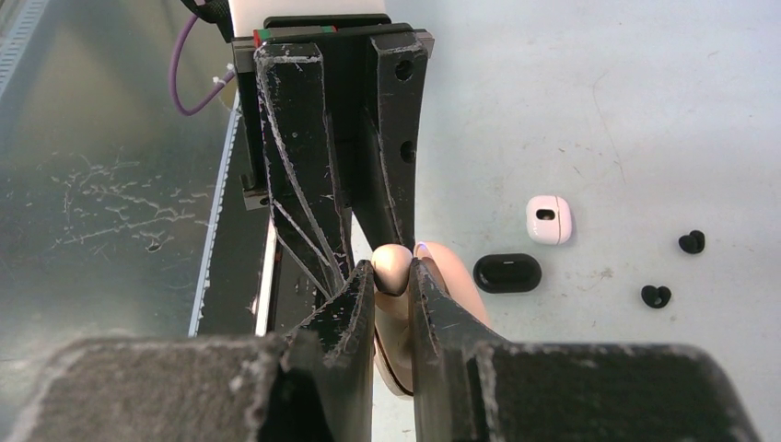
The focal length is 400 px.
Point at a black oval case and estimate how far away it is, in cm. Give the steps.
Position in the image: (507, 273)
Edge pixels: (507, 254), (507, 293)
Apparent size = 293 - 254 = 39 px
Real size ≈ 3.8 cm
Distance = focal length × real size / apparent size = 400 × 3.8 / 39 = 39.0 cm
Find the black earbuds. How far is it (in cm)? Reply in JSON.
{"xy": [657, 295], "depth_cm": 38.3}
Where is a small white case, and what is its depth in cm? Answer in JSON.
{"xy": [549, 220], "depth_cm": 40.7}
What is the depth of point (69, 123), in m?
0.523
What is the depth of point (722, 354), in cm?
36.8
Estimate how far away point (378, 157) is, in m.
0.164
